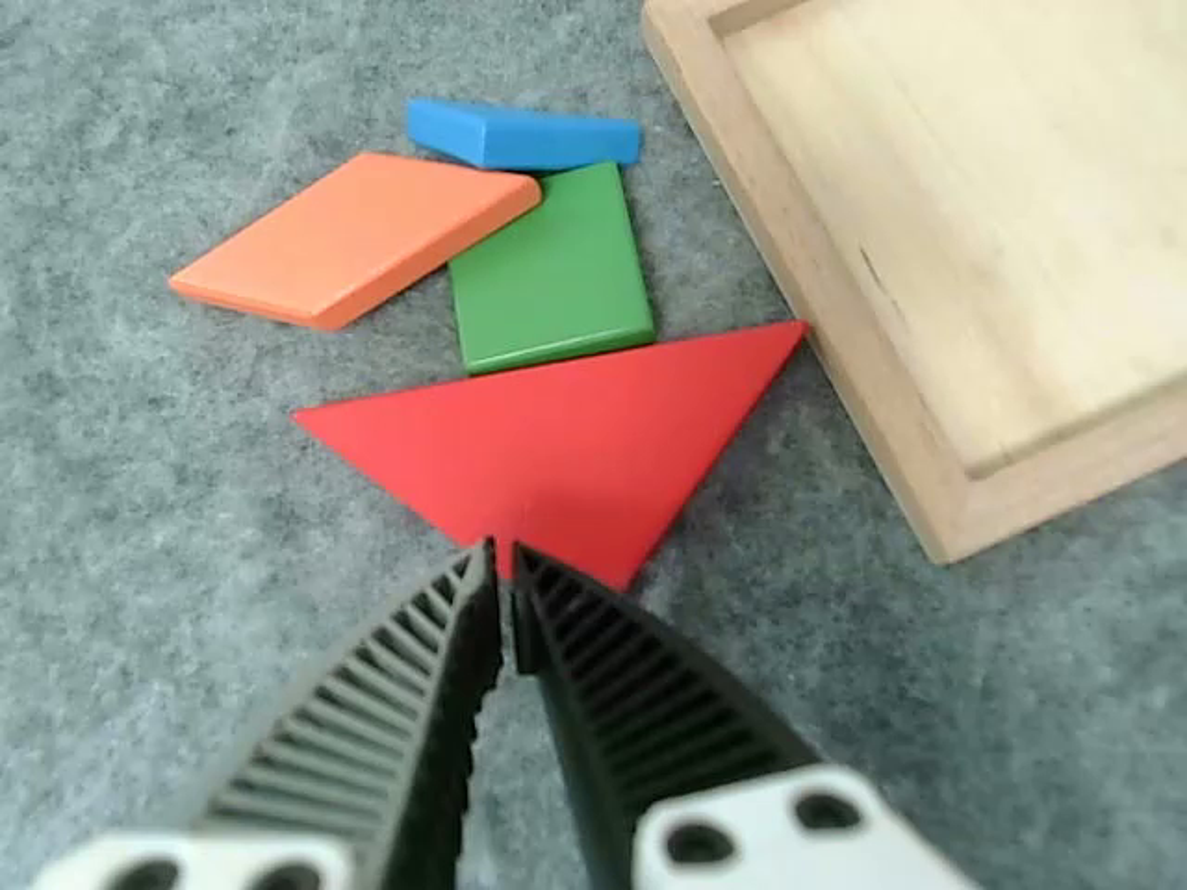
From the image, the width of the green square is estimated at 36 mm.
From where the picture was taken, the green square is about 160 mm away.
